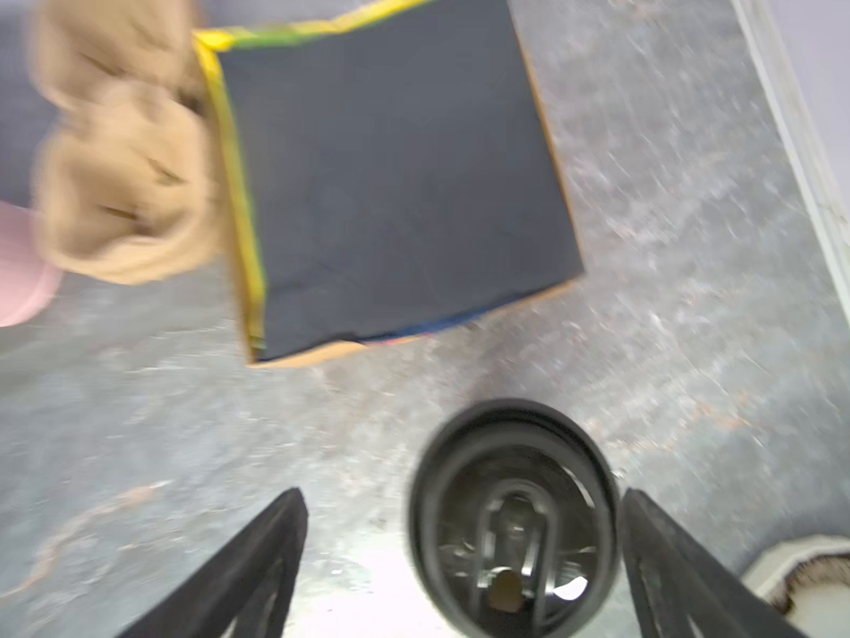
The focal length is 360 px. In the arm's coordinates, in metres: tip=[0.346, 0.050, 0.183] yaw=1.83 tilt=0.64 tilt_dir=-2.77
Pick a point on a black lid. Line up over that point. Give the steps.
Black lid: at (514, 518)
Spot straight below the gripper: (467, 467)
Offset right in the image: about 0.018 m
Offset up in the image: about -0.017 m
Image right, in the arm's axes = (cos(yaw), sin(yaw)) = (cos(1.83), sin(1.83)) = (-0.256, 0.967)
Image up, in the arm's axes = (-sin(yaw), cos(yaw)) = (-0.967, -0.256)
Move = offset right * image right + offset up * image up = 0.018 * (-0.256, 0.967) + (-0.017) * (-0.967, -0.256) = (0.012, 0.022) m
New position = tip + move = (0.346, 0.050) + (0.012, 0.022) = (0.358, 0.072) m
Distance to move = sqrt(0.012^2 + 0.022^2) = 0.025 m
Already lined up (within 0.02 m)? 0.025 >= 0.02, so no
